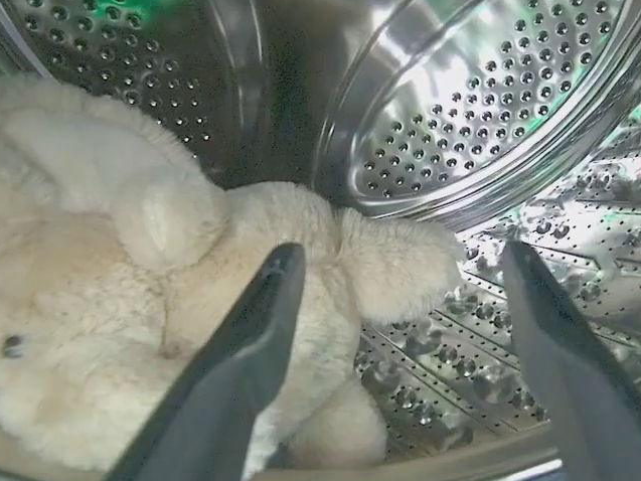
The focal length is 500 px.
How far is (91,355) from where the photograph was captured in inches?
7.78

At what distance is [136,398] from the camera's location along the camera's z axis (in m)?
0.192

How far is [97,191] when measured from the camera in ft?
0.725

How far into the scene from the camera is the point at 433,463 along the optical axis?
0.199 m

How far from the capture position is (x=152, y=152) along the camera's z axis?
229 mm

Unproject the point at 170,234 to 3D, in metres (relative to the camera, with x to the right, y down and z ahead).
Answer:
(-0.059, -0.002, 0.209)

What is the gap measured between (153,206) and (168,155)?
0.100 feet

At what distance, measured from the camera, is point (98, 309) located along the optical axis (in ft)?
0.668

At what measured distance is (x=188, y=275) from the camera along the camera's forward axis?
21.7 centimetres

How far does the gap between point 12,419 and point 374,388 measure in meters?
0.153

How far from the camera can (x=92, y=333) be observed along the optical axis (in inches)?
7.89

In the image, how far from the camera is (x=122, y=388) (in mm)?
194

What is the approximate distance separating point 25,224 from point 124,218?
35mm

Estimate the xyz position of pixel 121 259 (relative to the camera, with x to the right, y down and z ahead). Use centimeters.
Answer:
(-7.8, 0.7, 21.3)

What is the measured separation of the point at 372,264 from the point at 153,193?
0.108 metres

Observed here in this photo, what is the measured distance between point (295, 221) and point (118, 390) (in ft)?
0.323

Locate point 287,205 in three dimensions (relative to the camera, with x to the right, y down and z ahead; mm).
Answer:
(-16, -17, 243)

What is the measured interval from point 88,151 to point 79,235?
37 mm
